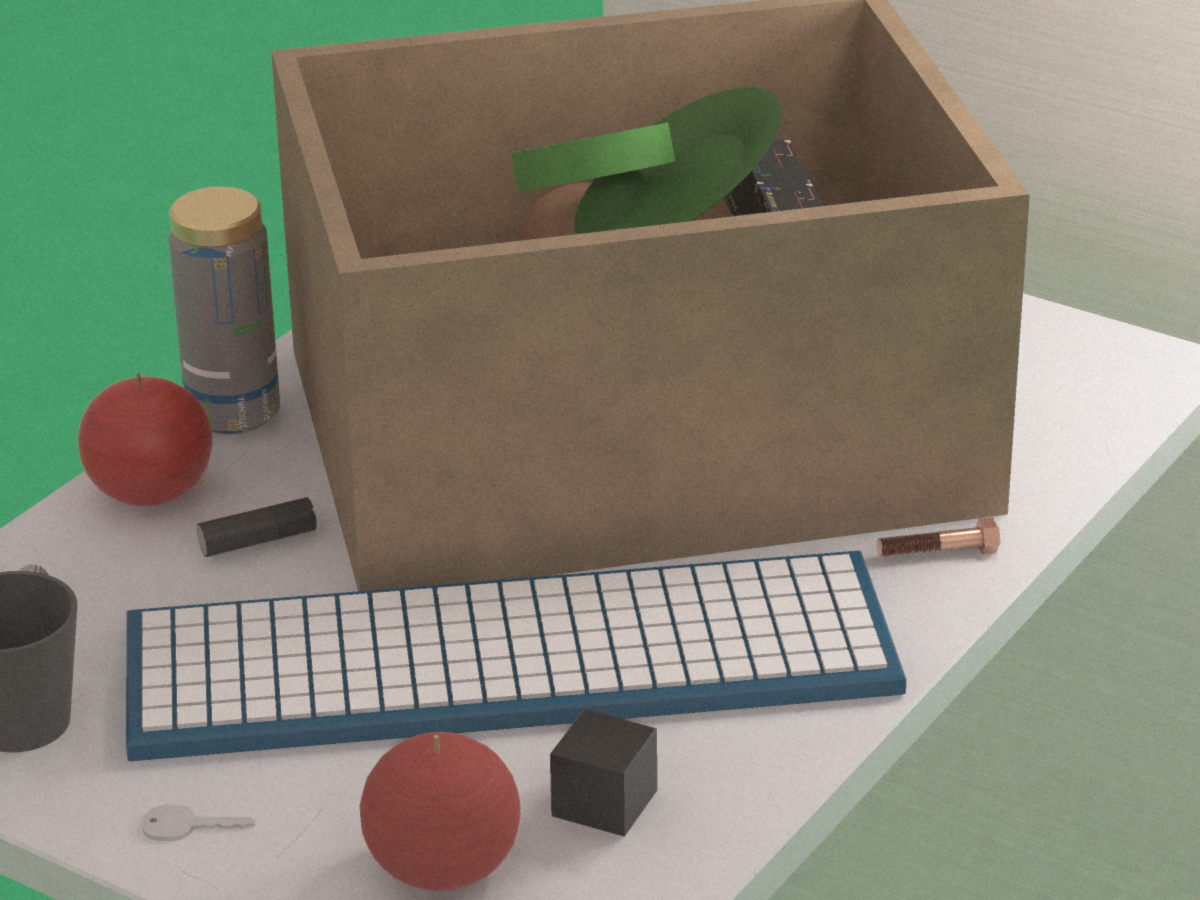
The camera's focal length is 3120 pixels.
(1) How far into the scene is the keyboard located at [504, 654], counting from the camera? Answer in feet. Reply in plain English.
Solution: The keyboard located at [504, 654] sits about 5.8 feet away.
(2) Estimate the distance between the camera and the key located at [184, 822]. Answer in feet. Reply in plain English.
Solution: It's roughly 5.4 feet from the lens.
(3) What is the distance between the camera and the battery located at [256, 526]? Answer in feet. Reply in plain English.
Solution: It's roughly 6.2 feet from the lens.
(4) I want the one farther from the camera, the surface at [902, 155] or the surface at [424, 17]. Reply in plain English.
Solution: The surface at [424, 17] lies farther out.
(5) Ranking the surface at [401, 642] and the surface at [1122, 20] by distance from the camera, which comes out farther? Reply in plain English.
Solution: Farther: the surface at [1122, 20]
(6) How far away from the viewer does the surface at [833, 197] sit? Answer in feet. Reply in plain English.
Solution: Roughly 6.9 feet.
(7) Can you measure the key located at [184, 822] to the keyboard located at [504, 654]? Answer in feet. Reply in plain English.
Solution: approx 0.7 feet
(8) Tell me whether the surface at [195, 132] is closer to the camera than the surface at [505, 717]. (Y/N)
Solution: N.
